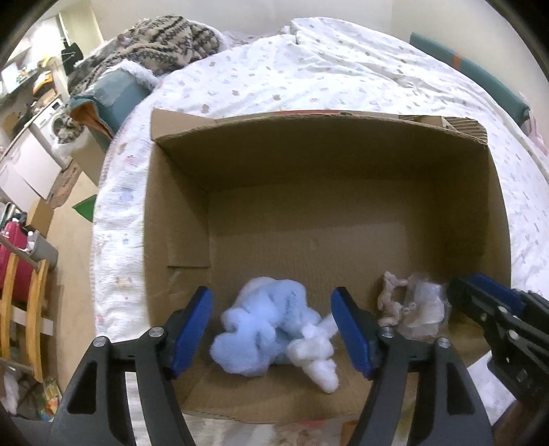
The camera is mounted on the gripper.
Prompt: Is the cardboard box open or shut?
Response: The cardboard box is open.

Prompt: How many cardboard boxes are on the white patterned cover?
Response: One box

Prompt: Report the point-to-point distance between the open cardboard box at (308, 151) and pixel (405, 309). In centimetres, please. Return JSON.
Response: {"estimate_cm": 17.6}

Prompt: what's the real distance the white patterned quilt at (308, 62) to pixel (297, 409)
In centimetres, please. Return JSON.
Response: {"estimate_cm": 81.1}

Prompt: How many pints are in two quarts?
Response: There are four pints in two quarts.

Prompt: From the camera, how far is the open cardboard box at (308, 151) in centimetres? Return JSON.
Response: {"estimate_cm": 14.9}

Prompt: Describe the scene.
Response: A brown cardboard box sits on a white patterned cover, with a pale blue soft-looking item and a few whitish items inside. Dark gripper fingers with blue tips reach in from the bottom of the view. A cluttered room with a wooden chair is visible on the left.

